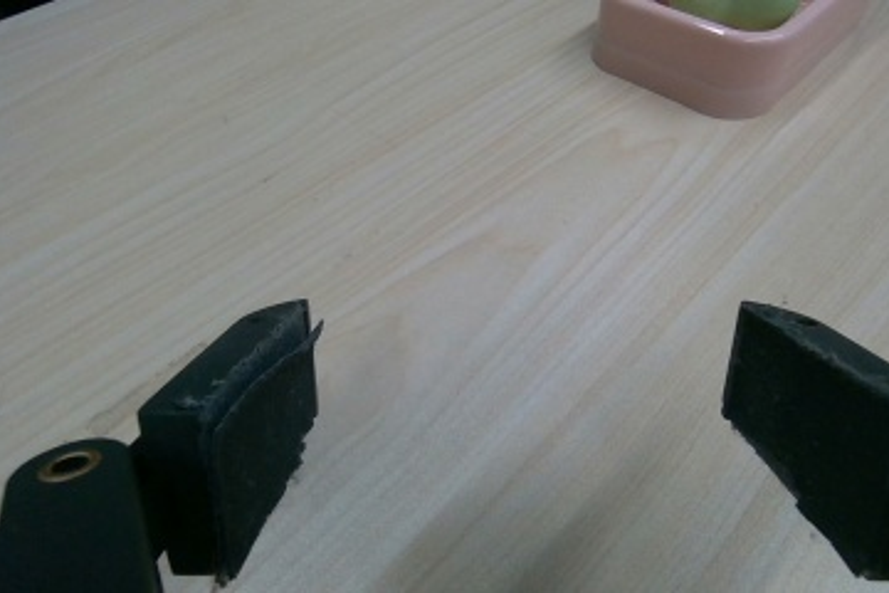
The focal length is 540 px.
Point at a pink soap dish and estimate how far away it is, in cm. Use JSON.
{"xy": [722, 67], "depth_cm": 21.0}
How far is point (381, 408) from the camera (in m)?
0.158
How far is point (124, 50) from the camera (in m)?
0.288
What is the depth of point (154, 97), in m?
0.259
